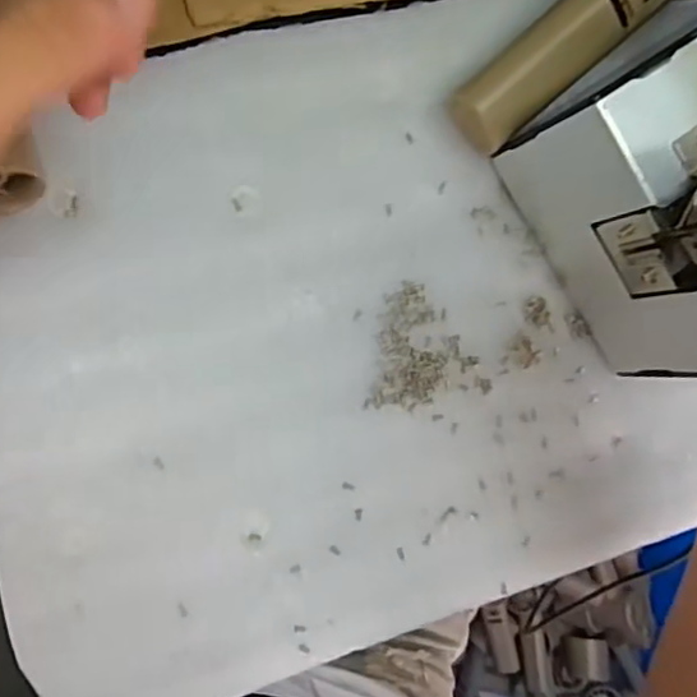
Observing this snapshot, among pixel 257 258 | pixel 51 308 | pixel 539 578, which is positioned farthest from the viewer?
pixel 539 578

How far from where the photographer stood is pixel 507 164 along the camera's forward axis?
0.358 m

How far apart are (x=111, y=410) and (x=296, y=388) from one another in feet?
0.272

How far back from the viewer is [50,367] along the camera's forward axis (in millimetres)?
289

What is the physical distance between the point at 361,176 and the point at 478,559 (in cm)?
18.7

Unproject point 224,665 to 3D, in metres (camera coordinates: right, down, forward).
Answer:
(-0.055, 0.139, 0.309)

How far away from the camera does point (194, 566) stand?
1.018 feet

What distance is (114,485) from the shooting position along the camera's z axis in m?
0.298

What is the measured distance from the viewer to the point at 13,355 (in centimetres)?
28.2

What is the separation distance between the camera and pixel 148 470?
0.304 metres

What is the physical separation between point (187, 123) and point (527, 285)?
0.584 feet

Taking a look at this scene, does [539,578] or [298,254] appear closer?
[298,254]

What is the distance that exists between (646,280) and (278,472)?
174 millimetres

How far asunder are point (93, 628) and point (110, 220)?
177mm

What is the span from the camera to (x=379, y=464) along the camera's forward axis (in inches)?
13.27

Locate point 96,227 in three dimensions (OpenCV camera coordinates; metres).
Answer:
(-0.110, -0.053, 0.301)

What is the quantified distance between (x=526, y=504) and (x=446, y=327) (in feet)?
0.311

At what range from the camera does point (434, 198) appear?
34.9 centimetres

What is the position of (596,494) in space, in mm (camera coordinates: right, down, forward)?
(118, 72, 377)

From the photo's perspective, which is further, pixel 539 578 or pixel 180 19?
pixel 539 578

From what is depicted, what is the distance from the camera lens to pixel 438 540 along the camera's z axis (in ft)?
1.139

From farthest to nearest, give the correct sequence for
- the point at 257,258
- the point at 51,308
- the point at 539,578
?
the point at 539,578
the point at 257,258
the point at 51,308
